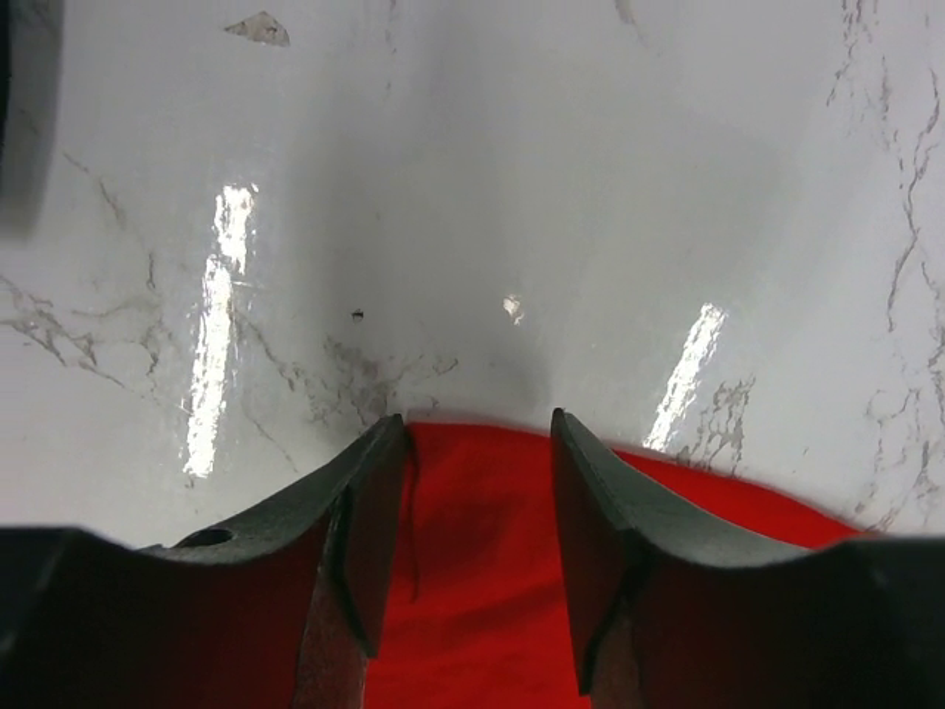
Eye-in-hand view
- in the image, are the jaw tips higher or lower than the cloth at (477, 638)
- The jaw tips are higher in the image.
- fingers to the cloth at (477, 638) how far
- I'd put it at 0.079 m.
